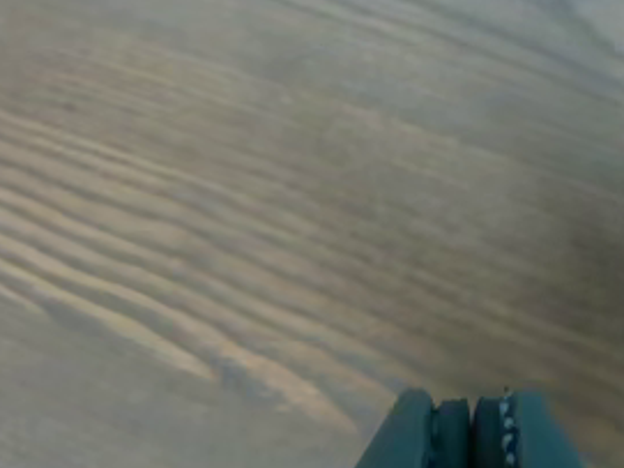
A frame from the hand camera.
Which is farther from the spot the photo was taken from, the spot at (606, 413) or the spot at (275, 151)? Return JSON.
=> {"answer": "spot at (275, 151)"}
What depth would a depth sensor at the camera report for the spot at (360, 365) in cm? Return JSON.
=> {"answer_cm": 30.5}
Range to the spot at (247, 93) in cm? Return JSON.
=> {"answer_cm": 37.6}
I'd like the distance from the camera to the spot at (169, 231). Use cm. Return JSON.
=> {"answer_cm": 34.5}
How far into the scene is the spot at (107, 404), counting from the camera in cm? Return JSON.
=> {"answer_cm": 31.2}
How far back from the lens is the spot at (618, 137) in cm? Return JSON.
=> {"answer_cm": 33.8}
